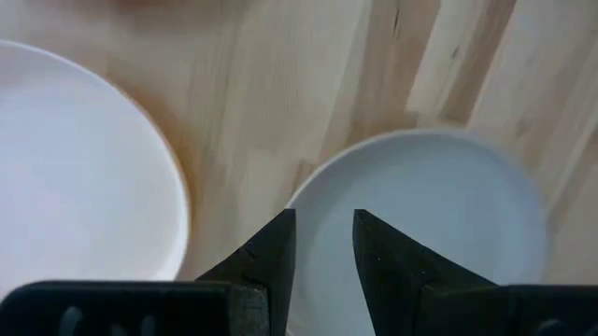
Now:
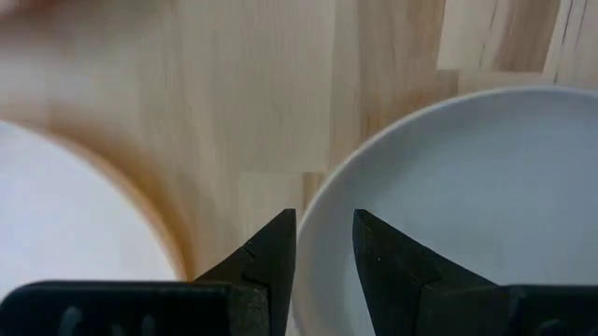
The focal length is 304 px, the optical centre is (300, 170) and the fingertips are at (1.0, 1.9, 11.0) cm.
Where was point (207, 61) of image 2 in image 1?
[253, 64]
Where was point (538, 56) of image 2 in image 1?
[467, 113]
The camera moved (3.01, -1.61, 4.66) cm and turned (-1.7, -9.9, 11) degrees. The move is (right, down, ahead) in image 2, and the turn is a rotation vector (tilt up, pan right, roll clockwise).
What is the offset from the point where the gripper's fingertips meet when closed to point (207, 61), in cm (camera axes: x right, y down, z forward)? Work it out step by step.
Match in image 1: (253, 64)
Lens distortion: small
Without the rotation = (253, 64) rotated by (1.7, 9.9, -11) degrees = (285, 62)
Parallax in x = 285 − 207 = 78 px
Pixels from centre = 285 − 300 = -15 px
Depth = (focal length × move right − pixels from centre × move ahead) ÷ parallax = (304 × 3.01 − (-15) × 4.66) ÷ 78 = (915.04 − (-69.9)) ÷ 78 = 984.94 ÷ 78 = 12.6 cm
Right of the camera = (x − centre x) × depth ÷ focal length = (207 − 300) × 12.6 ÷ 304 = -3.9 cm
Down from the camera = (y − centre y) × depth ÷ focal length = (61 − 170) × 12.6 ÷ 304 = -4.5 cm
Offset = (right, down, depth) − fingertips = (-3.9, -4.5, 12.6) − (1.0, 1.9, 11.0) = (-4.9, -6.4, 1.6) cm
Between the fingers? no
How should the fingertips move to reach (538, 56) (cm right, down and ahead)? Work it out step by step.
Match in image 1: (467, 113)
Lens distortion: small, but the shift is too small to rely on once the turn is undone
Depth ≈ 12.5 cm
Right of the camera ≈ 9.9 cm
Down from the camera ≈ -4.8 cm
Offset = (right, down, depth) − fingertips = (9.9, -4.8, 12.5) − (1.0, 1.9, 11.0) = (8.9, -6.7, 1.5) cm
Between the fingers? no
